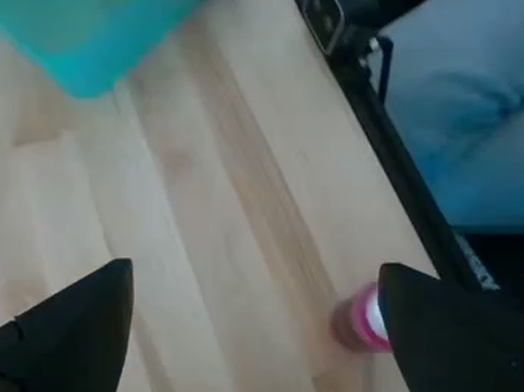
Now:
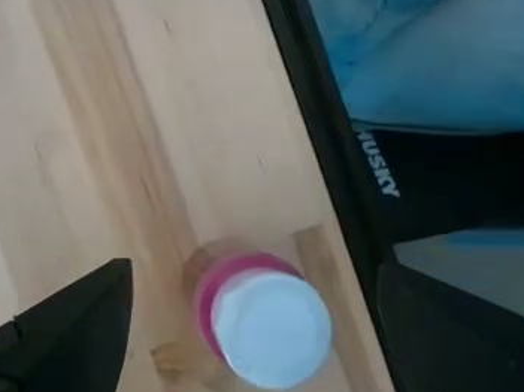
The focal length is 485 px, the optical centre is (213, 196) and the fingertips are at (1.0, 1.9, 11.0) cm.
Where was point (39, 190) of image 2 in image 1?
[231, 275]
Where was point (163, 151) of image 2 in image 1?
[310, 240]
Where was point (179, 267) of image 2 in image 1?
[328, 318]
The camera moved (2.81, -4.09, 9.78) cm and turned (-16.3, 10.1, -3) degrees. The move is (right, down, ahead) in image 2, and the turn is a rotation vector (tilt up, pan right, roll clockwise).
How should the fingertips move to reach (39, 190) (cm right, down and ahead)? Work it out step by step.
Match in image 1: (231, 275)
Lens distortion: small
Without the rotation = (231, 275) rotated by (16.3, -10.1, 3) degrees = (144, 134)
Parallax in x = 144 - 39 = 105 px
Pixels from centre = 144 - 213 = -69 px
Depth = (focal length * move right - pixels from centre * move ahead) / parallax = (485 * 2.81 - (-69) * 9.78) / 105 = (1362.85 - (-674.82)) / 105 = 2037.67 / 105 = 19.4 cm
Right of the camera = (x - centre x) * depth / focal length = (39 - 213) * 19.4 / 485 = -7.0 cm
Down from the camera = (y - centre y) * depth / focal length = (190 - 196) * 19.4 / 485 = -0.2 cm
Offset = (right, down, depth) - fingertips = (-7.0, -0.2, 19.4) - (1.0, 1.9, 11.0) = (-8.0, -2.1, 8.4) cm
Between the fingers? no
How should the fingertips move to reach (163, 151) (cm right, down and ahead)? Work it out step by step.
Match in image 1: (310, 240)
Lens distortion: small
Without the rotation = (310, 240) rotated by (16.3, -10.1, 3) degrees = (225, 104)
Parallax in x = 225 - 163 = 62 px
Pixels from centre = 225 - 213 = 12 px
Depth = (focal length * move right - pixels from centre * move ahead) / parallax = (485 * 2.81 - 12 * 9.78) / 62 = (1362.85 - 117.36) / 62 = 1245.49 / 62 = 20.1 cm
Right of the camera = (x - centre x) * depth / focal length = (163 - 213) * 20.1 / 485 = -2.1 cm
Down from the camera = (y - centre y) * depth / focal length = (151 - 196) * 20.1 / 485 = -1.9 cm
Offset = (right, down, depth) - fingertips = (-2.1, -1.9, 20.1) - (1.0, 1.9, 11.0) = (-3.1, -3.8, 9.1) cm
Between the fingers? no
